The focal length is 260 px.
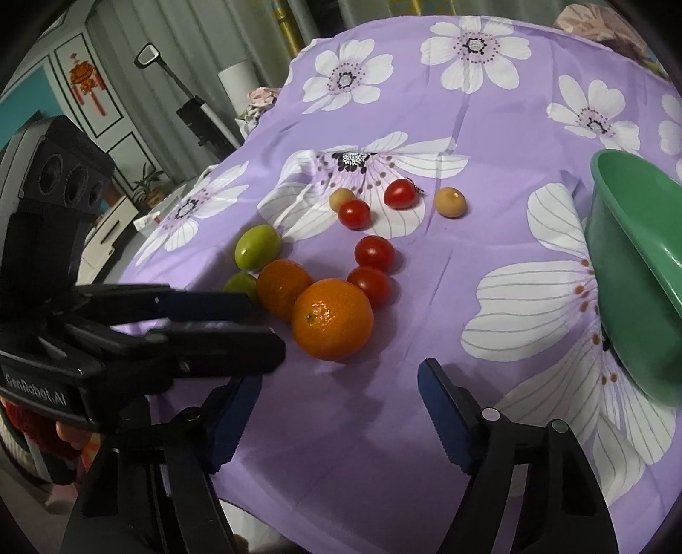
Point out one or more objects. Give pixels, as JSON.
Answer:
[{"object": "green bowl", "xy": [639, 273]}]

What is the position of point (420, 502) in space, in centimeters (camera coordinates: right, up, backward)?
(3.7, -9.7, -8.8)

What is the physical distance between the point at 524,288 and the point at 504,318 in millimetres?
25

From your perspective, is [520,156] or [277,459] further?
[520,156]

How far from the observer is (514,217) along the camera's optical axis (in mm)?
170

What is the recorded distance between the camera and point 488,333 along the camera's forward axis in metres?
0.14

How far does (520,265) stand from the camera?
0.15 meters

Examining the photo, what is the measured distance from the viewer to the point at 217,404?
3.00 inches

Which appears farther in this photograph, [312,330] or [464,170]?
[464,170]

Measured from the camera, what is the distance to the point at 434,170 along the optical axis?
0.22 m

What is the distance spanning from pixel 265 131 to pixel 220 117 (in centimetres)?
110.0

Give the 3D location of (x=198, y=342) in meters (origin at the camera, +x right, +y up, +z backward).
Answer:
(-0.048, -0.017, -0.079)

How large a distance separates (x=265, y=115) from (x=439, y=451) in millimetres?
791

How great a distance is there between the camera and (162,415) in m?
0.13

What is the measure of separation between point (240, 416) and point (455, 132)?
1.288ft

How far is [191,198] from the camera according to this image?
0.40 meters

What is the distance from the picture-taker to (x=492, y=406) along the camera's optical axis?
108mm

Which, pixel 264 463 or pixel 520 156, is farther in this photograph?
pixel 520 156
